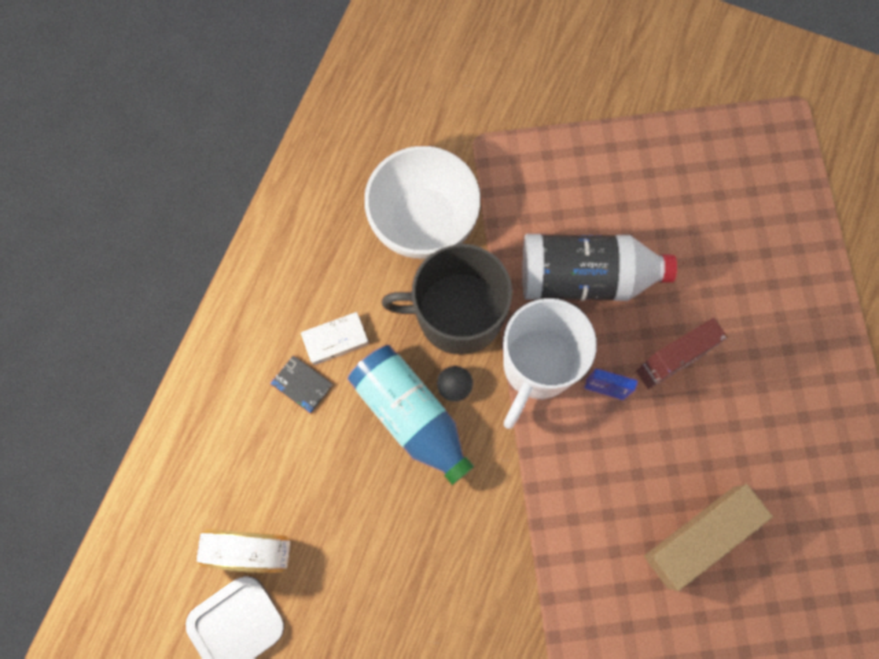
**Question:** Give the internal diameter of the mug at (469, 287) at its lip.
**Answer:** approximately 93 millimeters

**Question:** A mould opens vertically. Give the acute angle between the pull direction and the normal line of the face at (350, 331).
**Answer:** approximately 0 degrees

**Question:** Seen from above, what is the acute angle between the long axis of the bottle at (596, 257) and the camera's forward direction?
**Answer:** approximately 87 degrees

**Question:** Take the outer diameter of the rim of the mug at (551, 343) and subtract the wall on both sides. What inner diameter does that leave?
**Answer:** approximately 83 millimeters

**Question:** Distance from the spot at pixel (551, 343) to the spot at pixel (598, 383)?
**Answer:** approximately 75 millimeters

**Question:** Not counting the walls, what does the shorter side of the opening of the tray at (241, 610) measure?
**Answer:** approximately 57 millimeters

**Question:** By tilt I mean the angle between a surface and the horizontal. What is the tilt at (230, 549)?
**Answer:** approximately 5 degrees

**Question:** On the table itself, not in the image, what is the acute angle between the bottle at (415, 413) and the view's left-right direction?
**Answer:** approximately 50 degrees

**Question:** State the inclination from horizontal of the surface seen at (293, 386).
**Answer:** approximately 0 degrees

